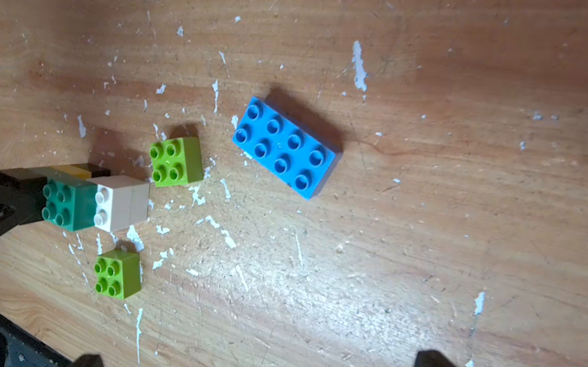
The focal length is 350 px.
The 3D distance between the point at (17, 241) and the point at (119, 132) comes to 20.3 cm.
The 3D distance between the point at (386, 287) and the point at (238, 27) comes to 18.8 cm.
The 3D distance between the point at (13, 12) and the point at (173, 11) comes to 21.6 cm.
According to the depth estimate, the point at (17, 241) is 36.5 cm from the camera.
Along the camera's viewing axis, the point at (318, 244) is 23.5 cm out.
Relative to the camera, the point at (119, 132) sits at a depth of 29.0 cm.
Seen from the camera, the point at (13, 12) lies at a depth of 32.9 cm.
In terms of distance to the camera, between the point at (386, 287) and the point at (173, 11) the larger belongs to the point at (173, 11).
